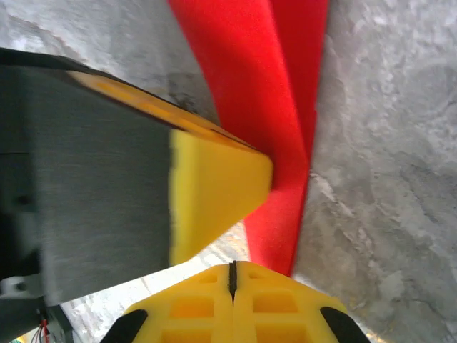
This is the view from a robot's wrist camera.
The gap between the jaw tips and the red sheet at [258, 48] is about 7.5 cm.
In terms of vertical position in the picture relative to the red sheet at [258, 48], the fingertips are further down.
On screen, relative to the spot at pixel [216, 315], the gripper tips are higher.
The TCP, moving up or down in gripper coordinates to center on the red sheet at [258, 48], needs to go 7.0 cm up.
